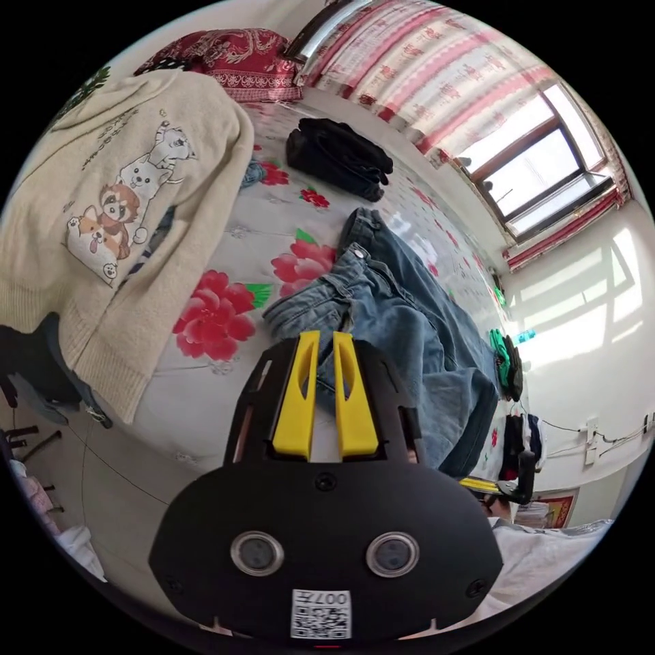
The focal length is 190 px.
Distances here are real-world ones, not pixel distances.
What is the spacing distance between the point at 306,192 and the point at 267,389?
19.97 inches

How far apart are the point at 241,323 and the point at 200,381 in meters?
0.092

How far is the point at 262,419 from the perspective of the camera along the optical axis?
68mm

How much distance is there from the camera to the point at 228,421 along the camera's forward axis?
191mm

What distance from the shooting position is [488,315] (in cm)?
92.4

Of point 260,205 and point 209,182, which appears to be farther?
point 260,205

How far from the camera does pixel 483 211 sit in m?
1.175

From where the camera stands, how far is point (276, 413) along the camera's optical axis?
7.1cm

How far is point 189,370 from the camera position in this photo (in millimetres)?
187

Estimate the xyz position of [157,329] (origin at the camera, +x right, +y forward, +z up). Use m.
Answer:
(-0.189, 0.161, 0.004)

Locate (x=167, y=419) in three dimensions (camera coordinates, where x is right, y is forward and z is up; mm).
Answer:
(-182, 157, -97)

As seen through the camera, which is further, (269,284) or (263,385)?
(269,284)

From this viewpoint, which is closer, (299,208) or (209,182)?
(209,182)

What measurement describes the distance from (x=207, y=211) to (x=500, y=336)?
1226 mm

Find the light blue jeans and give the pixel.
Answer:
[402, 327]

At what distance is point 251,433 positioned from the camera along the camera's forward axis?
6.3 cm

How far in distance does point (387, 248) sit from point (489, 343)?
0.835 m

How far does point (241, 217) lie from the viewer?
0.965ft
